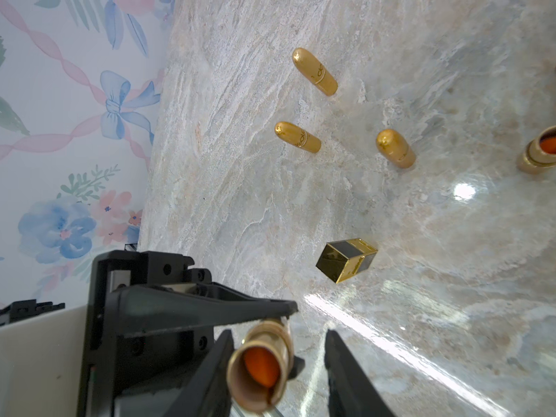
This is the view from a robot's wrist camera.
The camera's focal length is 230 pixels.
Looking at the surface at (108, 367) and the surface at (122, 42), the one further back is the surface at (122, 42).
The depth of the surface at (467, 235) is 19 centimetres.
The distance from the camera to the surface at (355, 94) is 26 centimetres.
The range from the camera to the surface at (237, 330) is 36 centimetres.
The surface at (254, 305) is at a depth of 10 centimetres.
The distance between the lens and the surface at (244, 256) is 36 centimetres.
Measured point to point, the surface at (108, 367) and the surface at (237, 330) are 28 centimetres apart.
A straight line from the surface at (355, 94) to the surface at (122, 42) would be 58 centimetres long.
